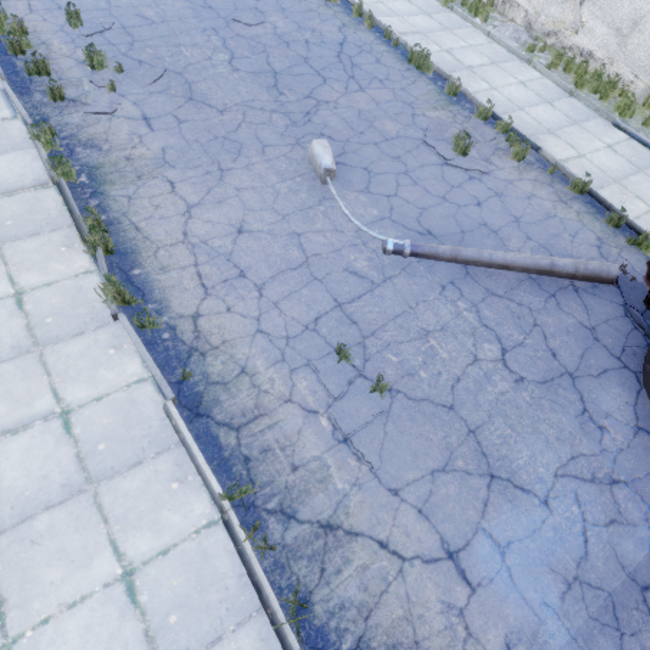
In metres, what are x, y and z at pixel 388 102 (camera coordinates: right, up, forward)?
(1.48, 4.99, 10.48)

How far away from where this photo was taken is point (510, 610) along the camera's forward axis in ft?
14.9

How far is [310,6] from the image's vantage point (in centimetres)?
1308

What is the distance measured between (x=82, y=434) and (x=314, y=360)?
280cm

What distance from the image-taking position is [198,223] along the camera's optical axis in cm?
762

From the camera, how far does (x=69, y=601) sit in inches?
175

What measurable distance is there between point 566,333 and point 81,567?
692 centimetres

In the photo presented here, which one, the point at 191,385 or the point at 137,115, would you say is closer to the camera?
the point at 191,385

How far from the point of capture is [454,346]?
21.5 feet

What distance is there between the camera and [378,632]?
4.39 meters

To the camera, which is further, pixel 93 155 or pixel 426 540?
pixel 93 155

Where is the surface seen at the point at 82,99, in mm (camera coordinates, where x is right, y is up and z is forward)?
(-4459, 4186, 9311)

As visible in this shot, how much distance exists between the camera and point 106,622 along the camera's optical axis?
14.3 feet

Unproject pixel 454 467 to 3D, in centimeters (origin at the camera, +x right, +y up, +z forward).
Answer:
(161, -176, 546)

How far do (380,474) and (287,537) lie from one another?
49.7 inches

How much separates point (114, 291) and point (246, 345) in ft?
5.95

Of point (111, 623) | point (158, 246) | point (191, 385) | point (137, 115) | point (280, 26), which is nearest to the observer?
point (111, 623)

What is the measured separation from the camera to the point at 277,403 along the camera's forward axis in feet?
19.1

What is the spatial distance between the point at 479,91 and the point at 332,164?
222 inches

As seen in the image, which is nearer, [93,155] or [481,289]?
[481,289]

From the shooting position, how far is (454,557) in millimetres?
4833

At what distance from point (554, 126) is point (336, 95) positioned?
5.22 m

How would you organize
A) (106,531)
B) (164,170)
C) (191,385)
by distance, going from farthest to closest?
(164,170) > (191,385) > (106,531)
